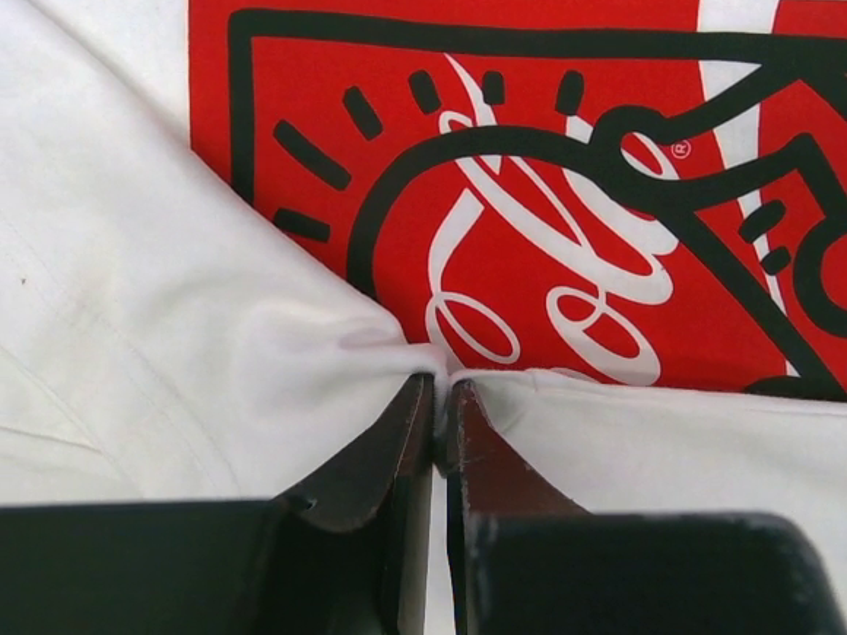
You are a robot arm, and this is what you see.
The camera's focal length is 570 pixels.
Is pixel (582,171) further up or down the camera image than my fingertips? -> Up
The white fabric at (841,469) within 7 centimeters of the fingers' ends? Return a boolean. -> False
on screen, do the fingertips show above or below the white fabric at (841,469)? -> Above
